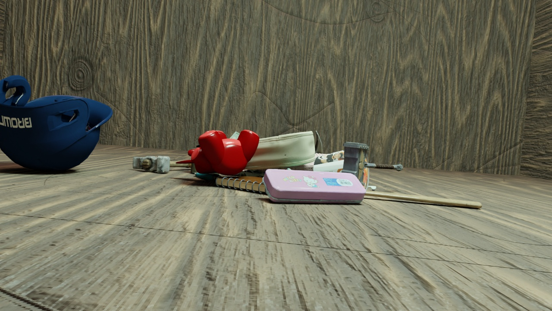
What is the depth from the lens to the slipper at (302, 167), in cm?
118.3
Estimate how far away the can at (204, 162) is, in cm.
122.7
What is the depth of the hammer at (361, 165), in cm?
100.8
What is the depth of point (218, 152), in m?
0.933
